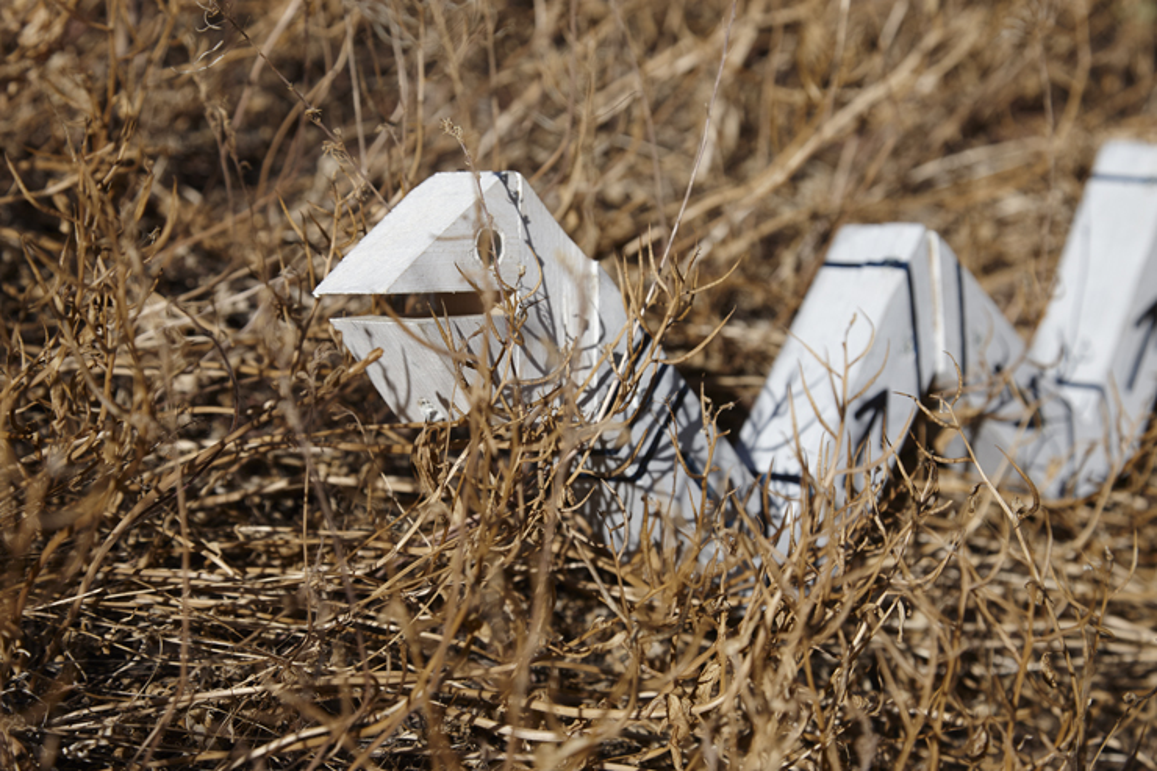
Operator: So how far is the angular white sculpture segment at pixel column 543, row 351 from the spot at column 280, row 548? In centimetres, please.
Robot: Somewhere around 34.1 cm.
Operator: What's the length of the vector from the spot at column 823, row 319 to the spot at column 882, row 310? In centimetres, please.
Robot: Approximately 5.7 cm.
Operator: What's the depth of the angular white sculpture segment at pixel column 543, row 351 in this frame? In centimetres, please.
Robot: About 62.3 cm.
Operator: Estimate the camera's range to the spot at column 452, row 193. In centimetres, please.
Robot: Somewhere near 56.6 cm.
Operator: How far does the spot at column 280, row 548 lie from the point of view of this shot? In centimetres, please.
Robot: 79.8 cm.
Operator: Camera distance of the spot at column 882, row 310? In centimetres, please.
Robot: I'd estimate 73.2 cm.
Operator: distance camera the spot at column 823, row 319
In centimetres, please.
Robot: 77.6 cm from the camera.
